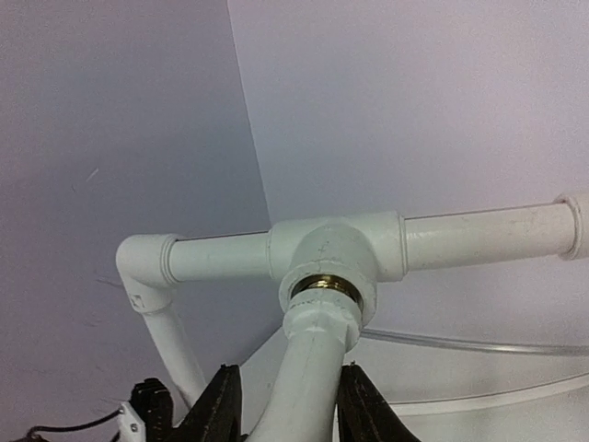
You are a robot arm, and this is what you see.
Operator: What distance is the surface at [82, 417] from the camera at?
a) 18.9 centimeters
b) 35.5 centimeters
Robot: b)
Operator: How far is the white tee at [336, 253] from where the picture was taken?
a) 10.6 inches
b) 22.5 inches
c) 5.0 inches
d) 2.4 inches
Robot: c)
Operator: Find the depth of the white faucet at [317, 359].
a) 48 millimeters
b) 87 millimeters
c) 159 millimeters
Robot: b)
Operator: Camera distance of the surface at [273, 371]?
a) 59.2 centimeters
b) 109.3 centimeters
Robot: a)
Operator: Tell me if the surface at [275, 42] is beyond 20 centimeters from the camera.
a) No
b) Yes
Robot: b)
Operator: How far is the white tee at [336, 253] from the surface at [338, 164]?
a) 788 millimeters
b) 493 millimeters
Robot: b)
